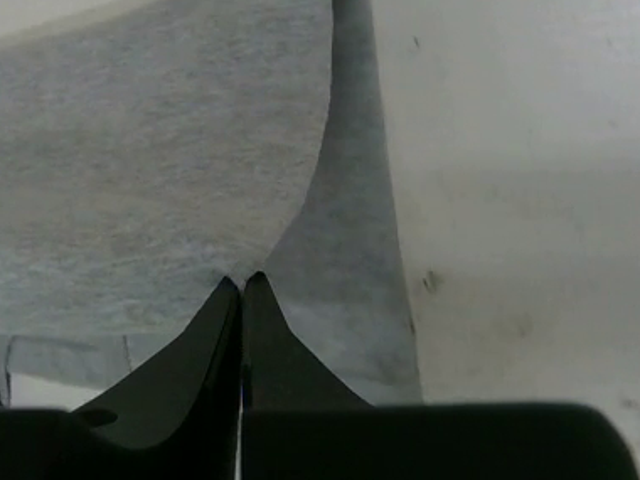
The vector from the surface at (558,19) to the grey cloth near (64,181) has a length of 0.190 m.
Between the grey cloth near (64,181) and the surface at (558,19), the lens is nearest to the surface at (558,19).
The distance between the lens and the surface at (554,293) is 0.210 m.
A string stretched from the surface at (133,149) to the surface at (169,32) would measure 0.049 m.
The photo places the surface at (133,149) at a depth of 0.255 m.
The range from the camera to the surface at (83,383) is 0.330 m.
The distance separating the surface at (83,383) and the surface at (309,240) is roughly 0.160 m.
